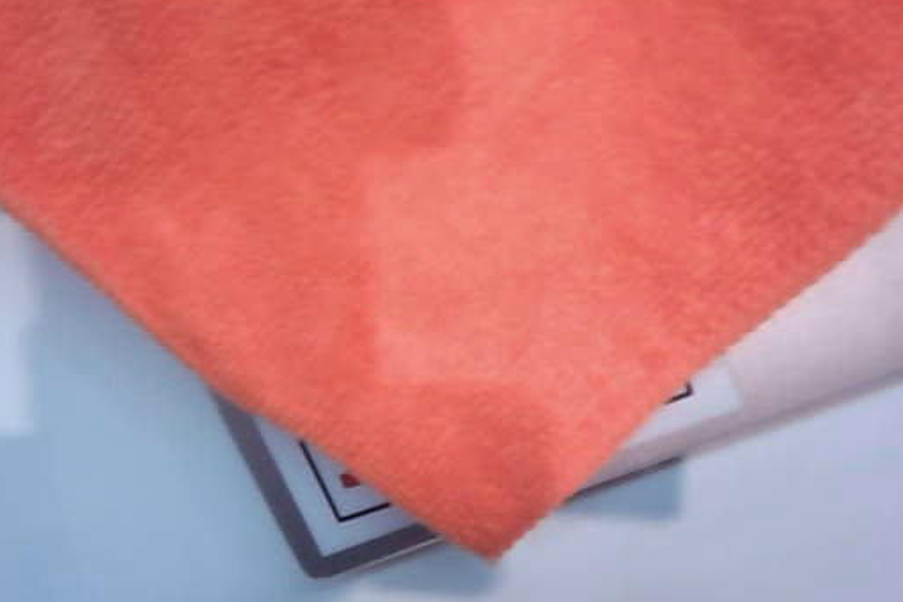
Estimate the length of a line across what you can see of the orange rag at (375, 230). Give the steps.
Real span ~ 14.4 cm
Edge pixels: (34, 230), (873, 230)
Span in pixels = 873 - 34 = 839 px
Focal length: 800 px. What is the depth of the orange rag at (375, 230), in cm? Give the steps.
Depth = focal length * real span / span in pixels = 800 * 14.4 / 839 = 13.7 cm
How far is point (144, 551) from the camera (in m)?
0.205
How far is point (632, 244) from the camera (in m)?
0.134
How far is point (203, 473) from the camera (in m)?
0.197
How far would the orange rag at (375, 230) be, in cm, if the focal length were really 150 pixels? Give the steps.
Depth = focal length * real span / span in pixels = 150 * 14.4 / 839 = 2.6 cm
